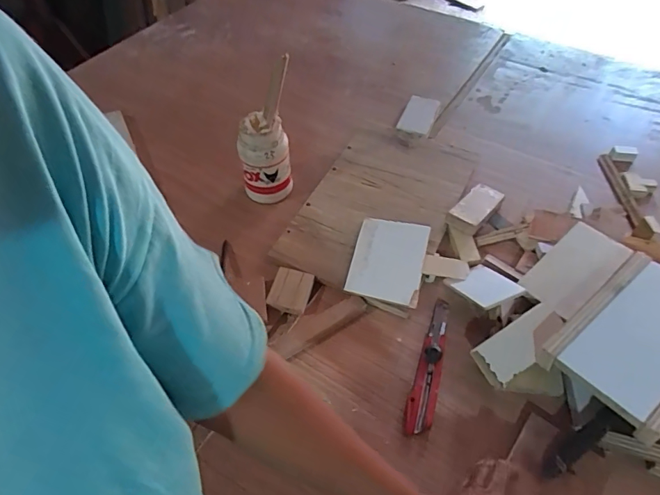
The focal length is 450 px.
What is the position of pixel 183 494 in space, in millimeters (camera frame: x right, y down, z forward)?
(-80, 134, 242)

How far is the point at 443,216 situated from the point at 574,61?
0.628 m

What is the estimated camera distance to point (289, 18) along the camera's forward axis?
3.957 feet

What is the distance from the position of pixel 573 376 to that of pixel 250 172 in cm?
52.3

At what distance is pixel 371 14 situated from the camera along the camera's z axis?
1.233 m

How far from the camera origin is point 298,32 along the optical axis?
1.121 m

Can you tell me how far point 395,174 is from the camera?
0.779 metres

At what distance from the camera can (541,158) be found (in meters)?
0.835

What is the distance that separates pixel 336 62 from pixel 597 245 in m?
0.745

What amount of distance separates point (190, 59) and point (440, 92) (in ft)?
2.061

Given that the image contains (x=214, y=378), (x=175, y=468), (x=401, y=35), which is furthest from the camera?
(x=401, y=35)

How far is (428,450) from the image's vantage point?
512 mm

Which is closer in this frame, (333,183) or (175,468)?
(175,468)

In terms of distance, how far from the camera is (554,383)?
21.36 inches

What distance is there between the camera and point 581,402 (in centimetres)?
50.8

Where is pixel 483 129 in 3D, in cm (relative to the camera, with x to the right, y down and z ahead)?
(30.2, -23.2, 87.9)

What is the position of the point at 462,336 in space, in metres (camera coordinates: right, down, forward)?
(0.179, 0.120, 0.600)

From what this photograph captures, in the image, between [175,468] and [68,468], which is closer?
[68,468]

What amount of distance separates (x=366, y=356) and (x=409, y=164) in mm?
374

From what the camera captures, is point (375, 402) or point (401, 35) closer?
point (375, 402)

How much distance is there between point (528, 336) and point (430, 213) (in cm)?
25.0

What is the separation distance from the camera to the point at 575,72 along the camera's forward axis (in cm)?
100.5

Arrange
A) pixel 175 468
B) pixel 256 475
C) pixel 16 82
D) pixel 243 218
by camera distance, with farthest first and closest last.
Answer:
pixel 243 218
pixel 256 475
pixel 175 468
pixel 16 82
